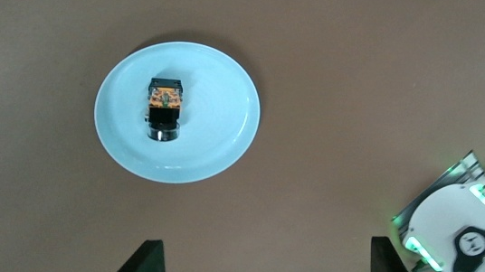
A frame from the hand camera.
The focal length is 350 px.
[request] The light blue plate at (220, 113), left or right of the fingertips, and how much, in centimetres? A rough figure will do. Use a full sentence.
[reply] The TCP must translate sideways to align with the light blue plate at (220, 113), by 8 centimetres to the left.
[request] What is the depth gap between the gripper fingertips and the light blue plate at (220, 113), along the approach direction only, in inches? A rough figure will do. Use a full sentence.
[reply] Looking down the gripper's axis, the fingertips are behind the light blue plate at (220, 113) by 11 inches.
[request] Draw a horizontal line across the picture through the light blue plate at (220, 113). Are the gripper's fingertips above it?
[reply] No.
